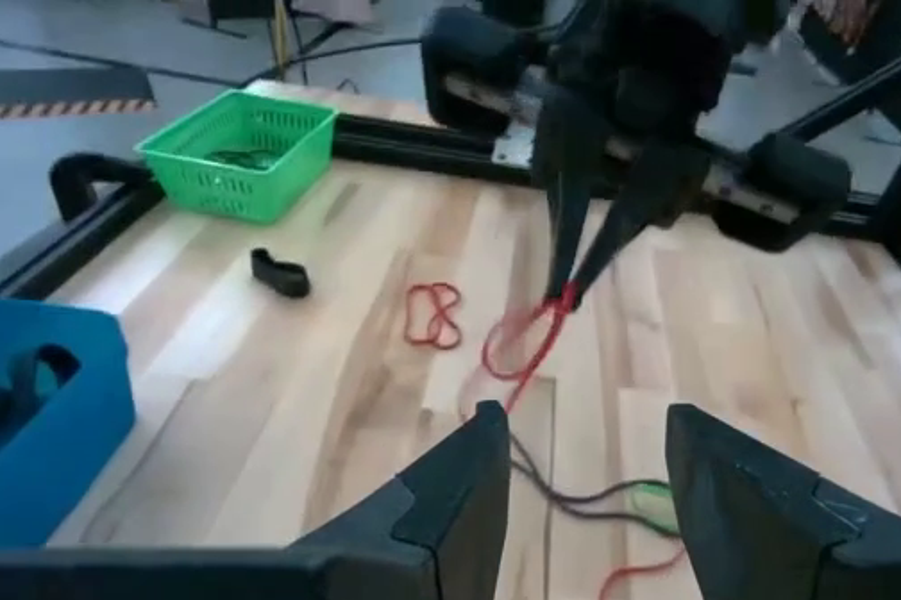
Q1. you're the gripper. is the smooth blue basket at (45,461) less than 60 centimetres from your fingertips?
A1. yep

